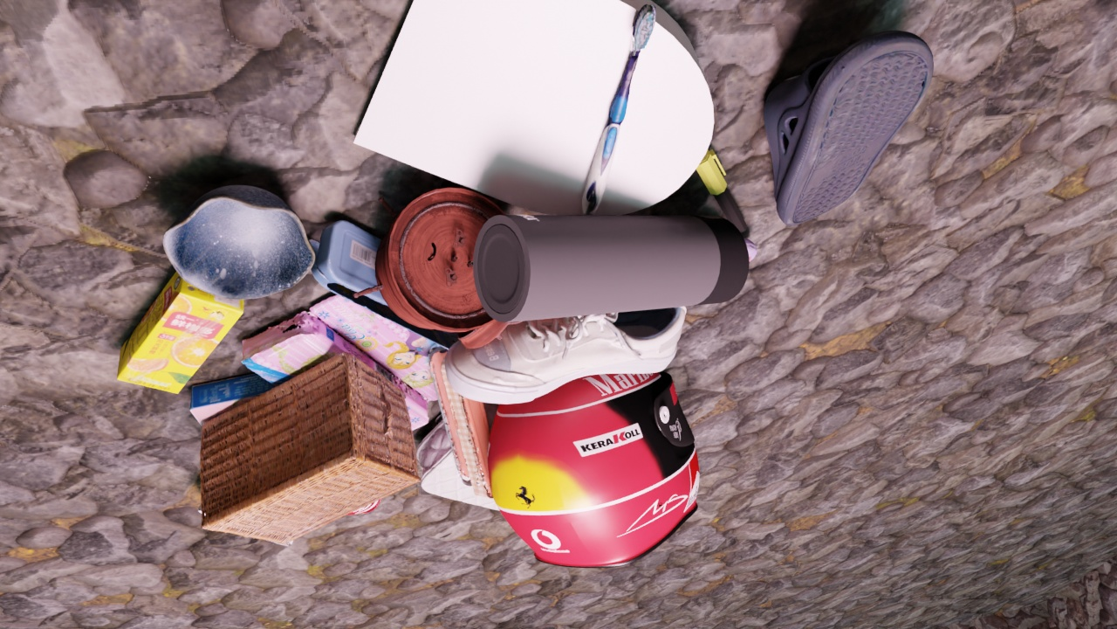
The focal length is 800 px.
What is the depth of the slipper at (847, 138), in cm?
69.3
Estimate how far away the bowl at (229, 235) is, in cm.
64.3
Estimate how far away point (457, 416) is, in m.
0.850
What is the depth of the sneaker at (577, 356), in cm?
75.3
